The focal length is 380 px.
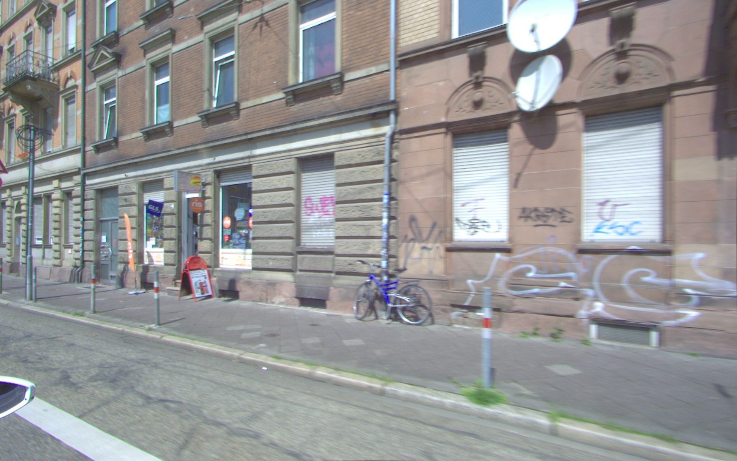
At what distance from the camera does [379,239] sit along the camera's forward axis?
297 inches

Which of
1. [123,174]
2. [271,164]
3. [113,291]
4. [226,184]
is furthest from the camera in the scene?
[123,174]

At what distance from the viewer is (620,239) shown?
5.70m

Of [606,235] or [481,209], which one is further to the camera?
[481,209]

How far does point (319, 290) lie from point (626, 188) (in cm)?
582

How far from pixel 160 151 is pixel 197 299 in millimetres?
4922

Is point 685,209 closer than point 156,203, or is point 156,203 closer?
point 685,209

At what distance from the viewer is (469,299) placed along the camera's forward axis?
6.45 metres

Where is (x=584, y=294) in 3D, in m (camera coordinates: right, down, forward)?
(3.25, 0.82, 5.69)

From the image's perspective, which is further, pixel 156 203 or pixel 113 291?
pixel 113 291

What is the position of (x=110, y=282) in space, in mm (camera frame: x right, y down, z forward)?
(-9213, 1561, 13435)

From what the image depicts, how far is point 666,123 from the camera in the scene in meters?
5.36

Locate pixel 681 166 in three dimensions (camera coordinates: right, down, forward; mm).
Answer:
(4253, -934, 5127)

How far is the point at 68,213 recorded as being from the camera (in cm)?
1516

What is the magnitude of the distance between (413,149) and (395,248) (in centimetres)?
185

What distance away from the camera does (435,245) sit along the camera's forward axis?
6.92 m

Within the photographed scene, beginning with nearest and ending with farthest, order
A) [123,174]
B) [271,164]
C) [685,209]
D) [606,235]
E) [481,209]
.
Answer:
[685,209], [606,235], [481,209], [271,164], [123,174]

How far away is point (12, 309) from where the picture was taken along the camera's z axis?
29.6 feet

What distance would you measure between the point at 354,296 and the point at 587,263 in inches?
166

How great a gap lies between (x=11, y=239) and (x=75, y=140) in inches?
273

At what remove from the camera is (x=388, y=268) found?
731 centimetres

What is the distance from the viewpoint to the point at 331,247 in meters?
8.18

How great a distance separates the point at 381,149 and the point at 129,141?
9758 millimetres
